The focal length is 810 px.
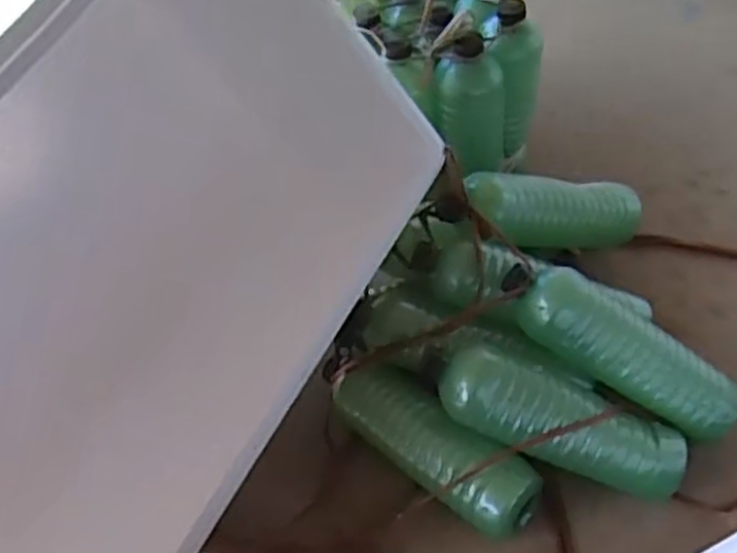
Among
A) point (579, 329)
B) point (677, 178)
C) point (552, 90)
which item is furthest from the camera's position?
point (552, 90)

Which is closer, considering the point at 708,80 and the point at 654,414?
the point at 654,414

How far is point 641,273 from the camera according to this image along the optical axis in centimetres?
91.4

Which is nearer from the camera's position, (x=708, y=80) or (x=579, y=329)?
(x=579, y=329)

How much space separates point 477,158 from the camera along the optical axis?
34.40 inches

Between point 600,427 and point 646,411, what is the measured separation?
0.209 ft

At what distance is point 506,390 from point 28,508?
42.2cm

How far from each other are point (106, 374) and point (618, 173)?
63.8 centimetres

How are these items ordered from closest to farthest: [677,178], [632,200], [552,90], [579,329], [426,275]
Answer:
[579,329], [426,275], [632,200], [677,178], [552,90]

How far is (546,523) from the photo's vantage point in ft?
2.380

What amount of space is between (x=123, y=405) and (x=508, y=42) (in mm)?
519

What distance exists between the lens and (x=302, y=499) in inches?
30.20

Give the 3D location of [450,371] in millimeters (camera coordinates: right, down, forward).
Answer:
(72, 83, 705)

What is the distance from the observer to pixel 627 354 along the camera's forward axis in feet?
2.344

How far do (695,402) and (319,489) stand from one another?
35.4 cm

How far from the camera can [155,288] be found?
0.774 meters

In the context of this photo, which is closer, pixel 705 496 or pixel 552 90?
pixel 705 496

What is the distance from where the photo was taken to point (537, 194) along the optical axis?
0.812 metres

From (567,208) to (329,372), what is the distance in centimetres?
29.3

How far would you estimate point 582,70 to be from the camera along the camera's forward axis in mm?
1116

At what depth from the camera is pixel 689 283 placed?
898mm

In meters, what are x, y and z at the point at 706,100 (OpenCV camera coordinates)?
(0.459, -0.240, 1.089)

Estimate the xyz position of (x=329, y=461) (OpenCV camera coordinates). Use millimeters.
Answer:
(-37, 176, 778)
